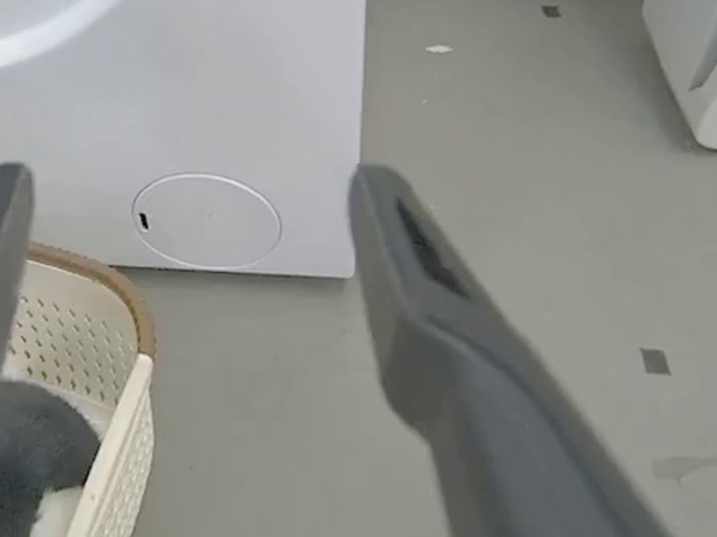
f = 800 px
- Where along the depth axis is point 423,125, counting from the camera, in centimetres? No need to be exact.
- About 80 centimetres from the camera.
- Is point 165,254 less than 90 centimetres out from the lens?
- Yes
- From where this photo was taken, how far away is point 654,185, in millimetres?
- The camera is 758 millimetres from point 654,185.
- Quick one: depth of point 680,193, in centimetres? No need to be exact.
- Somewhere near 75 centimetres.
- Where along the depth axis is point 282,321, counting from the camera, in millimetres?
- Looks like 651 millimetres.
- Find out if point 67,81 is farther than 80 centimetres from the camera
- No
